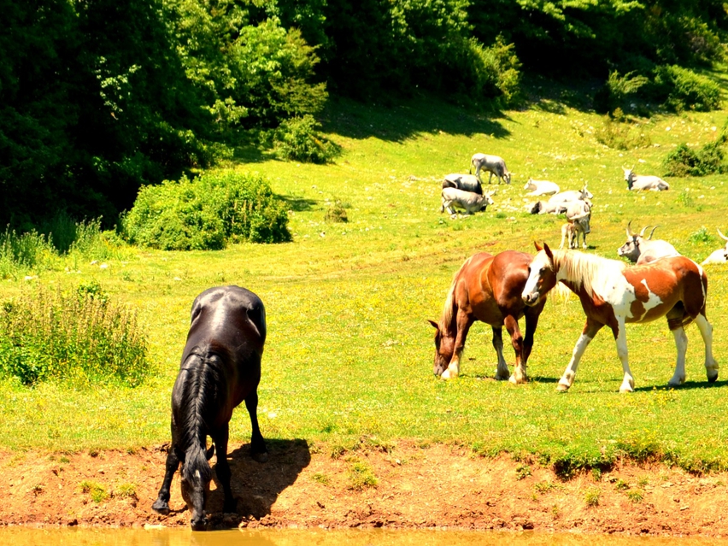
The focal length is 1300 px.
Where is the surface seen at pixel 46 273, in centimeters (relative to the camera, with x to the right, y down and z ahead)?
(-763, 0, 3063)

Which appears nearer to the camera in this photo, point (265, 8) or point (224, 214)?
point (224, 214)

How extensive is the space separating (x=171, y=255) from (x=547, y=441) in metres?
20.7

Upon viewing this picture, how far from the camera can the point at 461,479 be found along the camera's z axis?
561 inches

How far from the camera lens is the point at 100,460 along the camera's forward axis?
46.6ft

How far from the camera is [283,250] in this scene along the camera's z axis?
34.2m

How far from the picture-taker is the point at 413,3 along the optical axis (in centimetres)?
6249

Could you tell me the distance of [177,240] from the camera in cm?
3492

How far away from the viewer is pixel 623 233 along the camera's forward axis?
3294cm

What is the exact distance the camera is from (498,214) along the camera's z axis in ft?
129

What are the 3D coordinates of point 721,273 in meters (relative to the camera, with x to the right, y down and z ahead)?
(6.85, 0.01, 25.74)

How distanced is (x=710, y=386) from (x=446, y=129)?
44337mm

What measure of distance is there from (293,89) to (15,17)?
57.0 ft

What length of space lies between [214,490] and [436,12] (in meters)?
51.9

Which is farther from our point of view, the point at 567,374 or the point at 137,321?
the point at 137,321

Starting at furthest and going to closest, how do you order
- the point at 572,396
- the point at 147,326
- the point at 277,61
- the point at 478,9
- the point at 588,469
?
the point at 478,9, the point at 277,61, the point at 147,326, the point at 572,396, the point at 588,469

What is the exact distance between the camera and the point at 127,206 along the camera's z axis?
39444 millimetres

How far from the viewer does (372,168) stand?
51.4m

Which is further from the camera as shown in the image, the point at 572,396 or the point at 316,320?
the point at 316,320

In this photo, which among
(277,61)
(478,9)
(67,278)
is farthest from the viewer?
(478,9)

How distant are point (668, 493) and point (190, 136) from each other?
30372 millimetres

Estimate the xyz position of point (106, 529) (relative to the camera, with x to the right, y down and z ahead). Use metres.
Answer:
(-2.68, 2.67, 13.32)

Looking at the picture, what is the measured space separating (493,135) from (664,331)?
40.6 m
